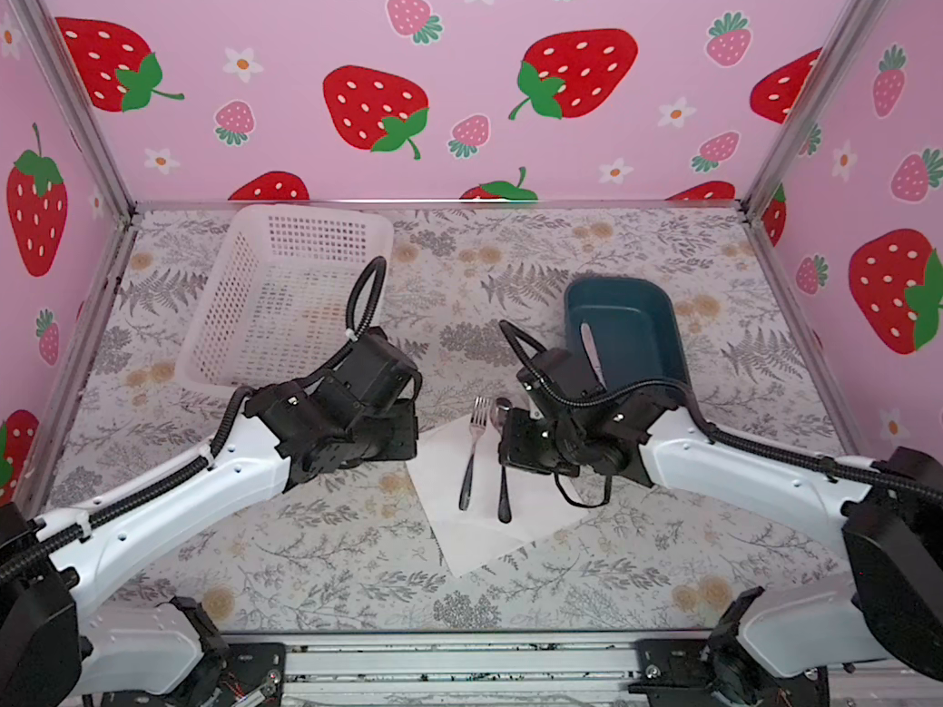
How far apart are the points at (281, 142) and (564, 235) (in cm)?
53.7
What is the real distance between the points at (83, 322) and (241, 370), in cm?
32.8
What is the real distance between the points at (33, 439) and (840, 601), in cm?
101.1
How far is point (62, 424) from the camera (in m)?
0.991
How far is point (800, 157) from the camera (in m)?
1.159
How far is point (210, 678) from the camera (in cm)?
66.6
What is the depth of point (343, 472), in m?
0.917
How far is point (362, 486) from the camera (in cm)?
90.6
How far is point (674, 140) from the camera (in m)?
1.180
